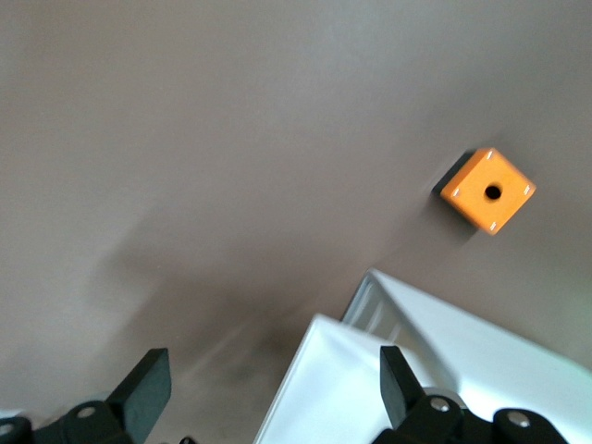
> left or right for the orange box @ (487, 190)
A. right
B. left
A
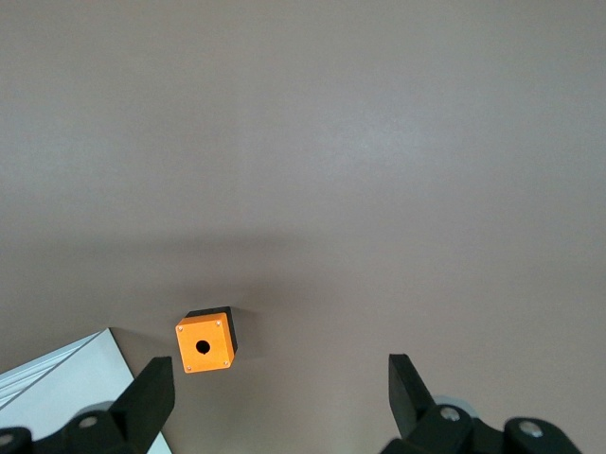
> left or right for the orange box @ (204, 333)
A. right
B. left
B
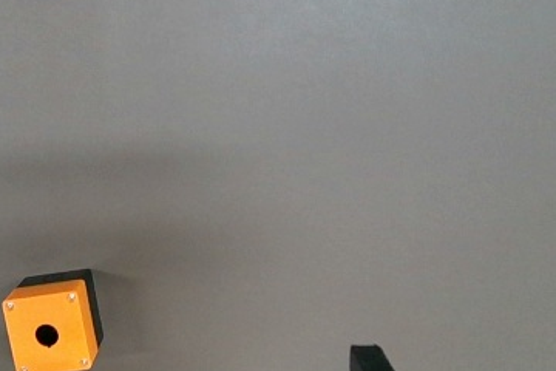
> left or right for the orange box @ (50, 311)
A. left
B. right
A
